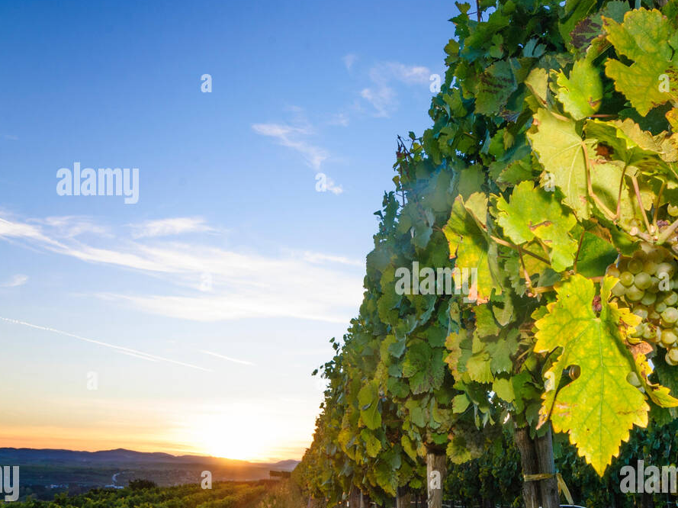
Q: What size is the vine leaf near (599,366) along its longest edge, in centimeters? Answer in JSON.
A: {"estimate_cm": 13.9}
Q: i need the depth for the vine leaf near (599,366)
Use centimeters. Answer in JSON.
A: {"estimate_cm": 47.6}
